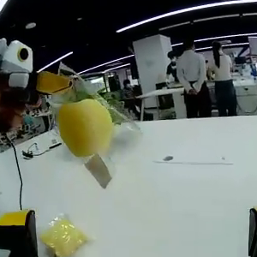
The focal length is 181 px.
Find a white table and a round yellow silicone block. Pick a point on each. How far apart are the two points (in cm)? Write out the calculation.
White table: pixel (210, 213), depth: about 37.0 cm
Round yellow silicone block: pixel (84, 126), depth: about 21.2 cm
Gap across the image: about 30.1 cm
Depth gap = 37.0 - 21.2 = 15.8 cm
Distance = sqrt(gap across the image^2 + depth gap^2) = sqrt(30.1^2 + 15.8^2) = 34.0 cm
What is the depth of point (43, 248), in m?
0.324
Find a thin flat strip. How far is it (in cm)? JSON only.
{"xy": [193, 163], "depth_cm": 61.6}
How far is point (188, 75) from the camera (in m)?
2.414
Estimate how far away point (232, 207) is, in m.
0.365
